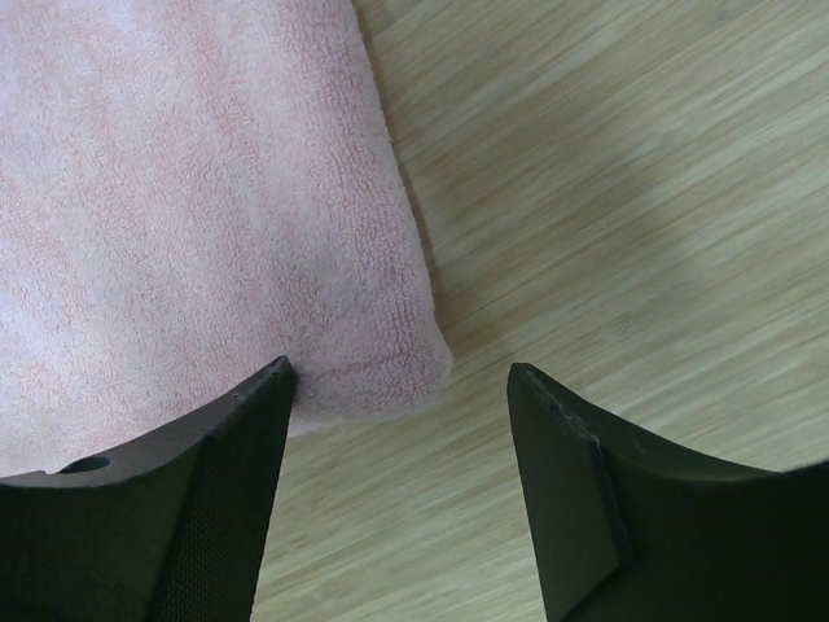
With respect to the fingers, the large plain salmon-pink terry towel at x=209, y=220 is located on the left.
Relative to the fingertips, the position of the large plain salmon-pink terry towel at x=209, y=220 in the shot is higher.
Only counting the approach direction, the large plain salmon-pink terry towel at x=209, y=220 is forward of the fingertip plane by 3.7 cm.
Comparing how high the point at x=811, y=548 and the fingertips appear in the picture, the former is lower.
